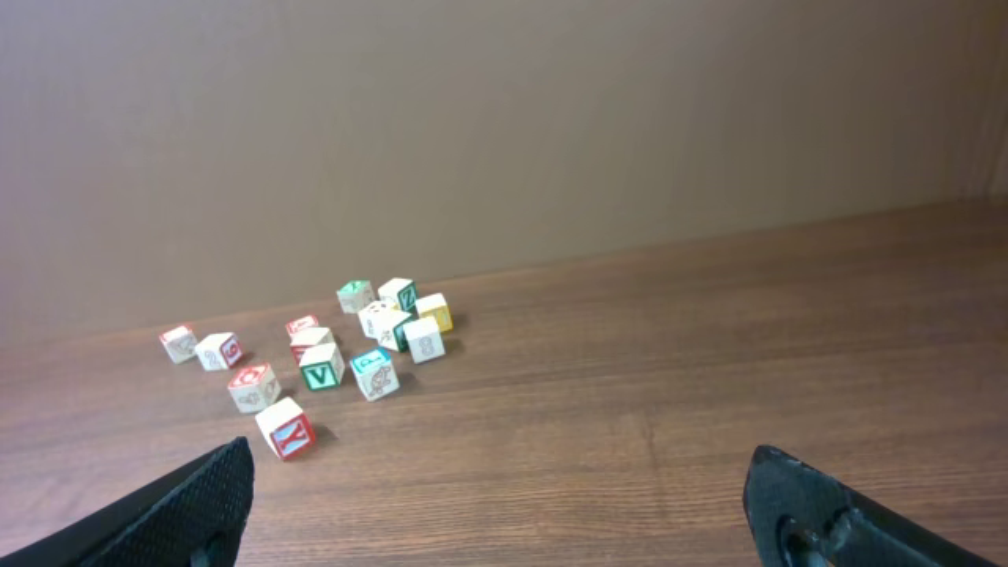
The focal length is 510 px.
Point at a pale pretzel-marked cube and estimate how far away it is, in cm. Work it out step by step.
Position in the image: (421, 329)
Opposite edges: (418, 320), (430, 358)
Size in pixels = √((430 − 418)² + (358 − 320)²) = 40 px
True size ≈ 3.7 cm
Distance = focal length × true size ÷ size in pixels = 510 × 3.7 ÷ 40 = 47.2 cm
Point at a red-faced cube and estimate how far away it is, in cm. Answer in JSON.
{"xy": [218, 348], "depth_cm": 53.3}
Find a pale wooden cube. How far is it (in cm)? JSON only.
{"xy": [254, 386], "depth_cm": 44.9}
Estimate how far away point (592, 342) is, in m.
0.46
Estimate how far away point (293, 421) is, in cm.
38.7
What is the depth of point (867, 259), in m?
0.50
